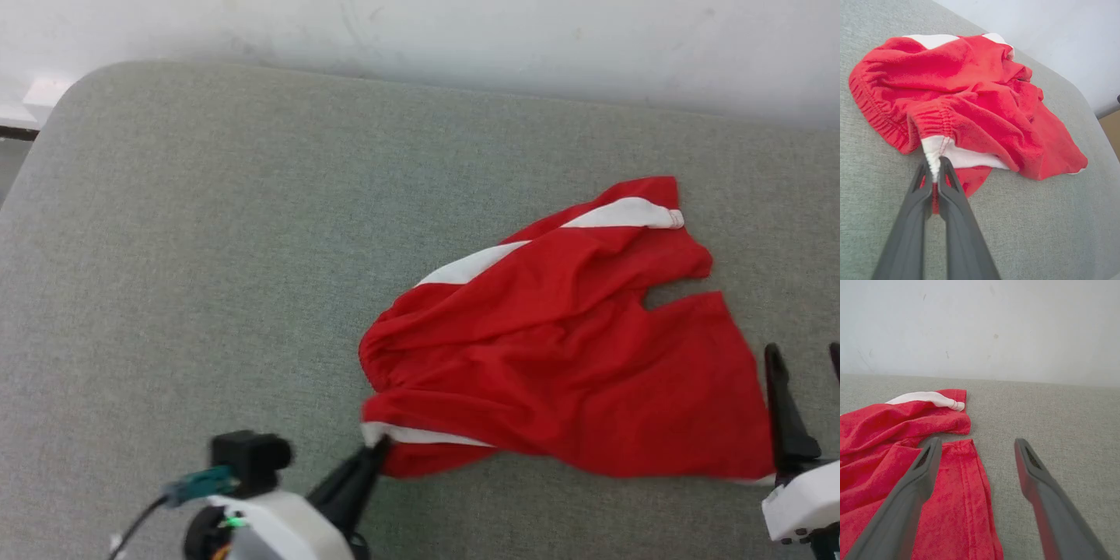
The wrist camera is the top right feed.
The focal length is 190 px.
If you stretched a string from pixel (x=1015, y=264) straight to the waistband at (x=877, y=112), how long would it be? -> 19.1 cm
Now find how far pixel (x=906, y=159) is from pixel (x=962, y=86). -> 9.2 cm
Work out how far the waistband at (x=877, y=112) is from the camera's viewpoint. -> 13.4 cm
How far off is pixel (x=962, y=86) from whoever took this picture? -> 19.2 cm
In three-dimensional space, how far apart are pixel (x=929, y=24) and pixel (x=1005, y=179)? -> 22.7 cm
